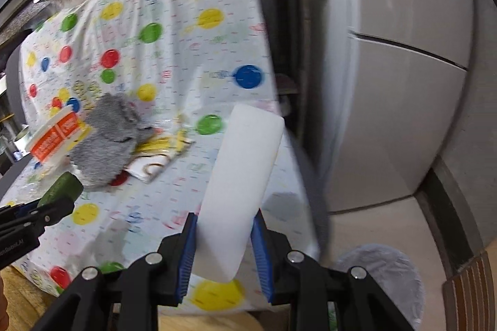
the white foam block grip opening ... 3 centimeters
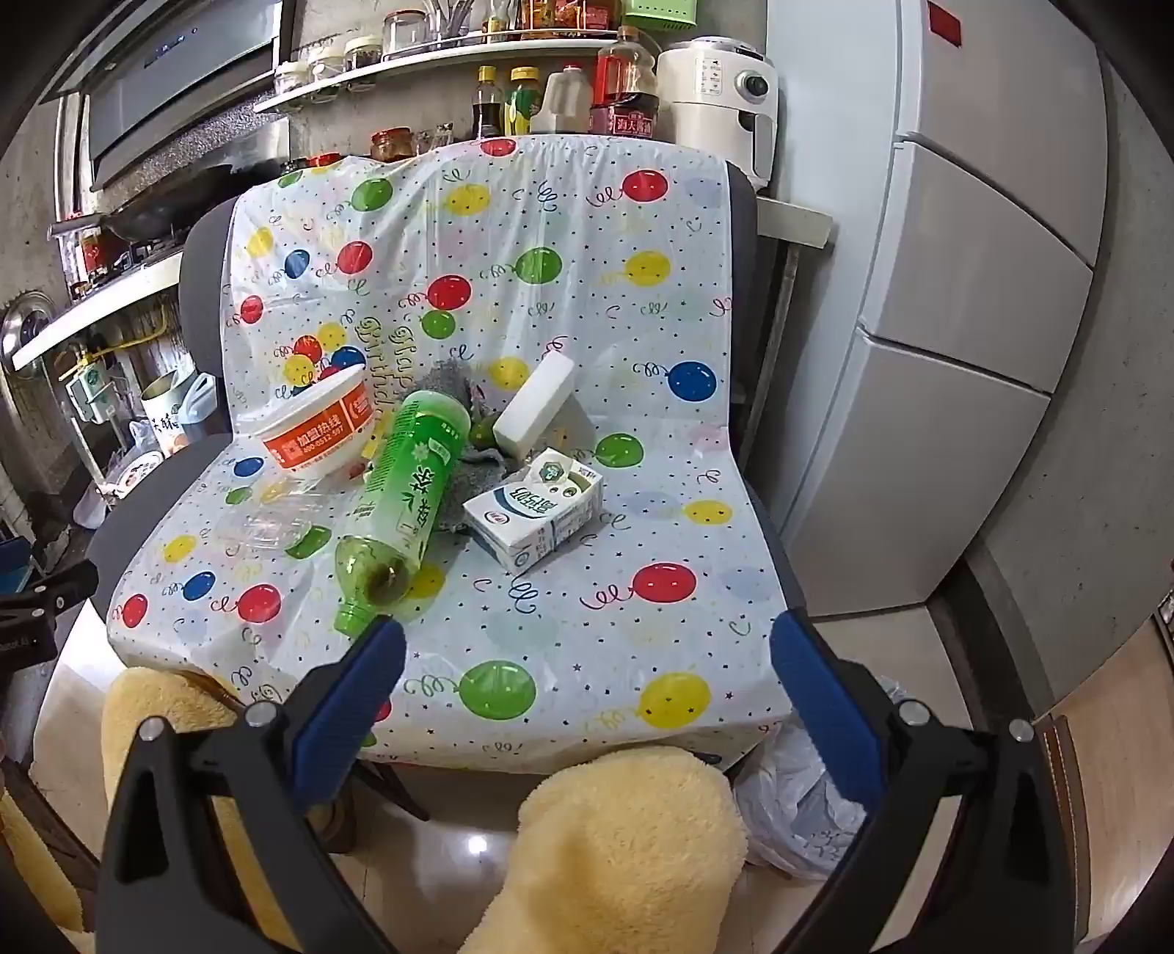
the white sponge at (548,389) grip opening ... 4 centimeters
